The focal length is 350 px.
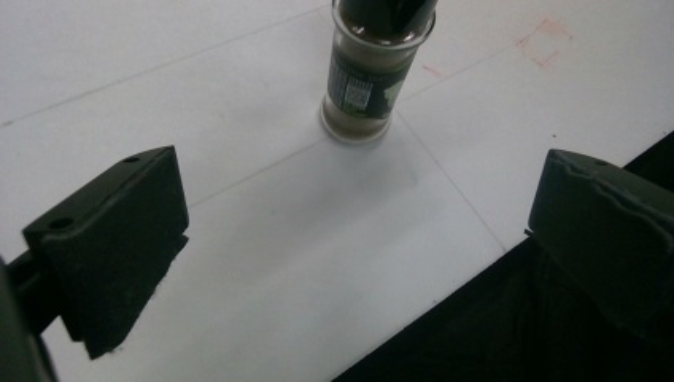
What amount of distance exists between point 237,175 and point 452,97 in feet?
0.463

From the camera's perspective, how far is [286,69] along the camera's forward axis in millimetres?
215

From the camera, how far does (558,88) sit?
233 millimetres

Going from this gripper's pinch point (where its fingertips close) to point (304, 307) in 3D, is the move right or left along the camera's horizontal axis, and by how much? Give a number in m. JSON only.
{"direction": "left", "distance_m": 0.020}

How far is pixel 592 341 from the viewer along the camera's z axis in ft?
0.671

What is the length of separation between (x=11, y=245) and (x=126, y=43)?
12.8 cm

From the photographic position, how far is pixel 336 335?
158 mm

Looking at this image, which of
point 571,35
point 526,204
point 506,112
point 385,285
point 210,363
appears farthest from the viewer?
point 571,35

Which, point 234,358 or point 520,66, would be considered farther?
point 520,66

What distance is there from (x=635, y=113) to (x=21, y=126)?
373mm

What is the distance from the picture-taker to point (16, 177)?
17.0 cm

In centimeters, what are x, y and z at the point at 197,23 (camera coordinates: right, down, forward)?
(-9.1, -10.9, 22.3)

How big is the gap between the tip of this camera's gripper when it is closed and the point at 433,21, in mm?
76

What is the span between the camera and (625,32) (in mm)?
263

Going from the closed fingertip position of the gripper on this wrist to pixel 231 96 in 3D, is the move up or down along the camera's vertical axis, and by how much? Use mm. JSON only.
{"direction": "up", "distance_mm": 51}

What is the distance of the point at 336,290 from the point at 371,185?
5.9 centimetres

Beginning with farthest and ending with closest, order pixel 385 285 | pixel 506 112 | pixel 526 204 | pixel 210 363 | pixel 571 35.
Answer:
pixel 571 35, pixel 506 112, pixel 526 204, pixel 385 285, pixel 210 363

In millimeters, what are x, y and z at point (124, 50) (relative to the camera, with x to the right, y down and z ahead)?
(-129, -86, 208)

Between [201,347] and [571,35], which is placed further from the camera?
[571,35]

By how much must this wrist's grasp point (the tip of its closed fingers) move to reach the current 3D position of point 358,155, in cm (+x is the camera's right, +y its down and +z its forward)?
(0.7, -1.6, 8.8)

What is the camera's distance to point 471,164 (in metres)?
0.202

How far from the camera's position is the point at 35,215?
0.538ft

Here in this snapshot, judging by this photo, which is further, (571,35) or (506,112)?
(571,35)

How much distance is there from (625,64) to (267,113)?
0.260 meters

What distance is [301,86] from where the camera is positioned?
0.691 ft

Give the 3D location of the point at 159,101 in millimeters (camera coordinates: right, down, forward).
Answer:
(-101, -52, 196)

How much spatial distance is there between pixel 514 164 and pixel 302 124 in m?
0.128
